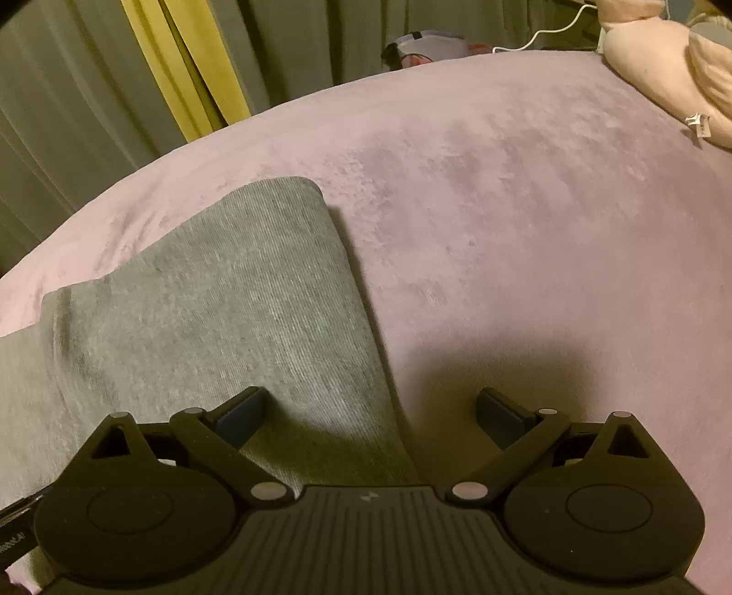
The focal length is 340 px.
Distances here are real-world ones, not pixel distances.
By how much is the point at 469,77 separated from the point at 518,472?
377 mm

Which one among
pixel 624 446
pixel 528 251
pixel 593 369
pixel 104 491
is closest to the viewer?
pixel 104 491

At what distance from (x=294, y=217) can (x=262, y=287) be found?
0.039m

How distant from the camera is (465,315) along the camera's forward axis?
0.541 ft

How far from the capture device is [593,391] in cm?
13.0

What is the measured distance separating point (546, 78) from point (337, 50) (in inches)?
33.54

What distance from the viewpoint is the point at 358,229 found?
0.205 metres

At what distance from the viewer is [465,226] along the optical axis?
0.193 m

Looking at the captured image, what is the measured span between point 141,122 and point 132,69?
192 millimetres

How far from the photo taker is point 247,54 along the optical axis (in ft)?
2.341

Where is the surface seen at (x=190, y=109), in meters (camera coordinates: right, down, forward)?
(-0.551, -0.620, 0.790)

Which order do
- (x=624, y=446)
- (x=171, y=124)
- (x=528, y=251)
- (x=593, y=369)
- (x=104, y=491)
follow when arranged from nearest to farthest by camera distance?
(x=104, y=491) < (x=624, y=446) < (x=593, y=369) < (x=528, y=251) < (x=171, y=124)

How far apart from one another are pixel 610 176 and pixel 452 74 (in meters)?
0.216

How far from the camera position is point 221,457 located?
6.7 centimetres

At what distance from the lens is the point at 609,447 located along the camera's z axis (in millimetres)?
64

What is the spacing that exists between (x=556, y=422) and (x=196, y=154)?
1.268 ft

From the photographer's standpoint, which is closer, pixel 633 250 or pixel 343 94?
pixel 633 250

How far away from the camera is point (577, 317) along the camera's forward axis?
5.83 inches

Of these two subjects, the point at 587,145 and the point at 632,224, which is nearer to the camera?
the point at 632,224

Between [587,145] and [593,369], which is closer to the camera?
[593,369]

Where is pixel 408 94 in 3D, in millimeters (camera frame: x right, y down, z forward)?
(35, -216, 286)

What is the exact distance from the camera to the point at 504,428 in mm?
103

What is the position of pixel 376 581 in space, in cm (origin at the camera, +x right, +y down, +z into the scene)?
(0.1, 3.7, 3.7)
